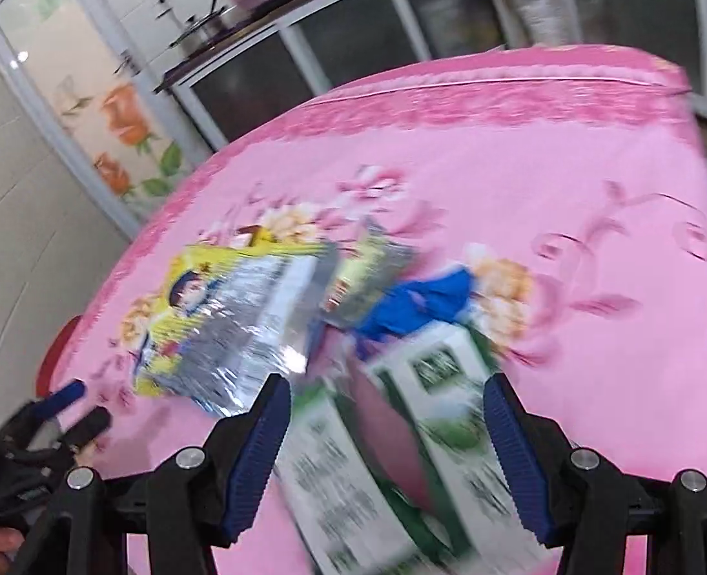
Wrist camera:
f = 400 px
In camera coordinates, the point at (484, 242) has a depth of 30.1cm.
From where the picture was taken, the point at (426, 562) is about 15.4cm away.
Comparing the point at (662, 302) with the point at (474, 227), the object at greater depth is the point at (474, 227).
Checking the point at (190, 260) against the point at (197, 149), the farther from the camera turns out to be the point at (197, 149).
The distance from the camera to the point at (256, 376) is 27.4cm.
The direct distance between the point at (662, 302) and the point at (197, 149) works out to 218.9cm.
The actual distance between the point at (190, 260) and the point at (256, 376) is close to 15.8cm.
